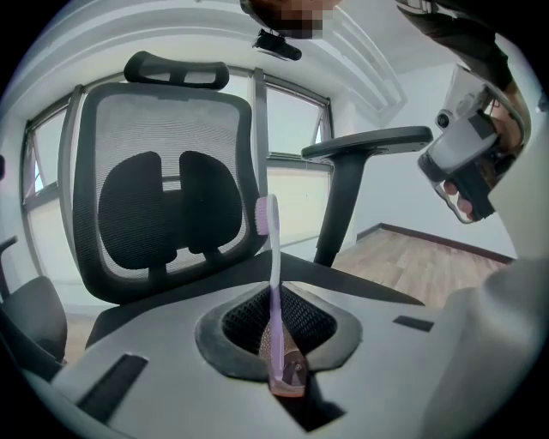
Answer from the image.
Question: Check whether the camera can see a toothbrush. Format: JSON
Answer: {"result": true}

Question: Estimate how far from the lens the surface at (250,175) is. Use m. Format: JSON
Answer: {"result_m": 0.360}

